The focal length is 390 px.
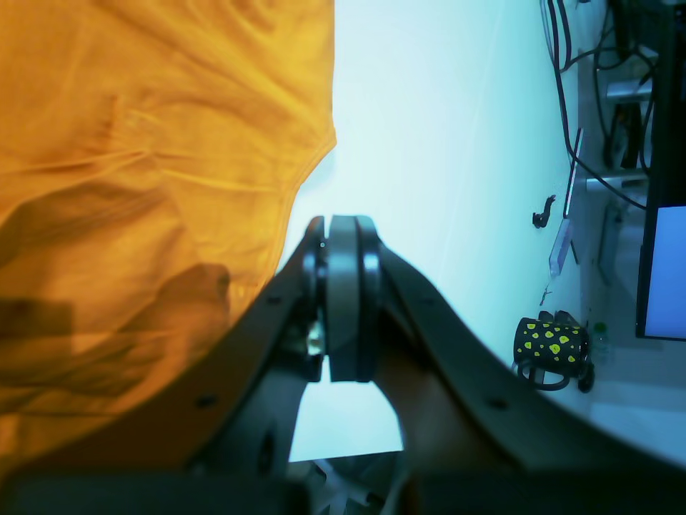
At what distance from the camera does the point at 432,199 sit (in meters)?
0.366

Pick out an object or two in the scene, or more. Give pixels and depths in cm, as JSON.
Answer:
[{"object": "T-shirt", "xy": [103, 179], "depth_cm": 15.4}]

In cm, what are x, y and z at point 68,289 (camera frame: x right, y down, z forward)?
(-10.4, 1.2, 15.0)

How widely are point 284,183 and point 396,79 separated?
5.75 inches

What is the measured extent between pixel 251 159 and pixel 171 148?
43mm

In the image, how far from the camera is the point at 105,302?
6.26 inches

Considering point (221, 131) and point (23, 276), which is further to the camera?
point (221, 131)

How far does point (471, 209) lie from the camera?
433 mm

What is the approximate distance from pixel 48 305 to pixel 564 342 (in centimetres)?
60.6

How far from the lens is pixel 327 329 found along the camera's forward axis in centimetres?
9.8

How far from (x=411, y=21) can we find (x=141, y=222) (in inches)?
10.56

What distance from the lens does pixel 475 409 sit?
0.187ft

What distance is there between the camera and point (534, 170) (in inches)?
23.52

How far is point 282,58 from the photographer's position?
21.5 cm

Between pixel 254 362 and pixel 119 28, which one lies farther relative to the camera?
pixel 119 28

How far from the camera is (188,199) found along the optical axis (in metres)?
0.183

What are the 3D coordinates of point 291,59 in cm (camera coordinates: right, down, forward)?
(-2.9, -11.1, 21.9)

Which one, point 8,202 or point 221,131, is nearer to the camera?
point 8,202
